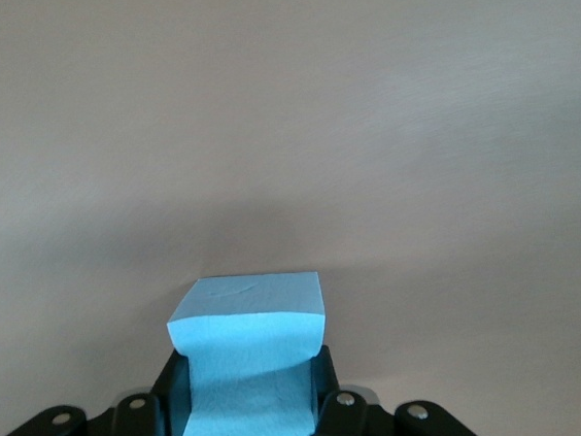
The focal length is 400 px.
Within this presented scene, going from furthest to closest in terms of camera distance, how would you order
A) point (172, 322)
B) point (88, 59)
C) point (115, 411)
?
1. point (88, 59)
2. point (172, 322)
3. point (115, 411)

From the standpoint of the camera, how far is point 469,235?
200 millimetres

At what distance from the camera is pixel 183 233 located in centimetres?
19.8

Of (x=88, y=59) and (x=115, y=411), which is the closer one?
(x=115, y=411)

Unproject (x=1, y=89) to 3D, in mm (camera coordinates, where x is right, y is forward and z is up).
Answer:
(-143, 190, 64)

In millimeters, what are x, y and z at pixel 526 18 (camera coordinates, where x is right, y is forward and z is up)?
(111, 190, 94)

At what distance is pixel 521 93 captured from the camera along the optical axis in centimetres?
19.3

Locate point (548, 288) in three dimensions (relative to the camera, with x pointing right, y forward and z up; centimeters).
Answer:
(13.0, 20.3, -3.5)

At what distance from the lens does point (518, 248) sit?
201mm

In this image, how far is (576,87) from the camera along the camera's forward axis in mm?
193

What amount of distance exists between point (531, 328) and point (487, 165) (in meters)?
0.09

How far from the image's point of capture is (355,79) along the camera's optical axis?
0.630 ft

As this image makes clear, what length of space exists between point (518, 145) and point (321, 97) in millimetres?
98

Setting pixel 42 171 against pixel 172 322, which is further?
pixel 42 171

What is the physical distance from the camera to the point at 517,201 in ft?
0.65

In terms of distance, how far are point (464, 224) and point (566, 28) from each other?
0.10 meters

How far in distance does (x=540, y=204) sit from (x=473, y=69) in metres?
0.07

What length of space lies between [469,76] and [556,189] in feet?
0.23

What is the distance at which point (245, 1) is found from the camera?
0.19m

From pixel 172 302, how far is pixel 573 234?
0.20 m

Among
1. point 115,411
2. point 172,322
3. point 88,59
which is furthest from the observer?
point 88,59

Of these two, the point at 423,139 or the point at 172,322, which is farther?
the point at 423,139

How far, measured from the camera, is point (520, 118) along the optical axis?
0.20m
